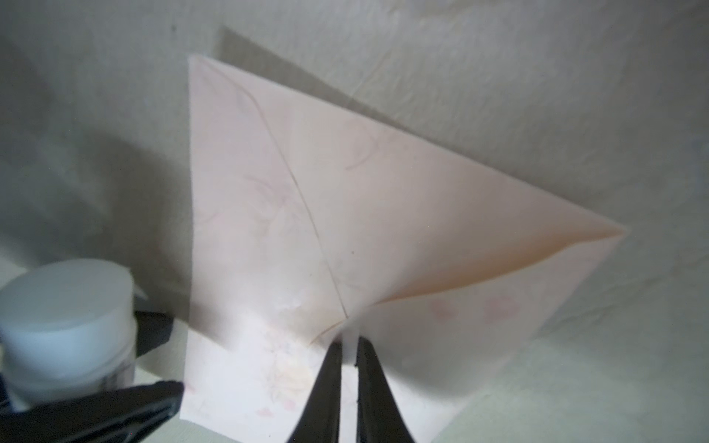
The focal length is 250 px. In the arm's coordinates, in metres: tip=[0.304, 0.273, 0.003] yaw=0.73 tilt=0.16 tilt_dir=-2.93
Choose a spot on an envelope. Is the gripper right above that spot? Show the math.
Envelope: at (358, 233)
Spot straight below the gripper: (347, 361)
Offset right in the picture ≈ 0.004 m
Offset up in the picture ≈ 0.050 m
Picture right, in the arm's axes = (cos(yaw), sin(yaw)) = (cos(0.73), sin(0.73)) = (0.745, 0.667)
Picture up, in the arm's axes = (-sin(yaw), cos(yaw)) = (-0.667, 0.745)
Move = offset right × picture right + offset up × picture up = 0.004 × (0.745, 0.667) + 0.050 × (-0.667, 0.745) = (-0.030, 0.040) m
New position = tip + move = (0.304, 0.273) + (-0.030, 0.040) = (0.274, 0.313) m
Length of the move = √((-0.030)² + 0.040²) = 0.050 m
Lined up (within 0.02 m)? 0.050 ≥ 0.02, so no
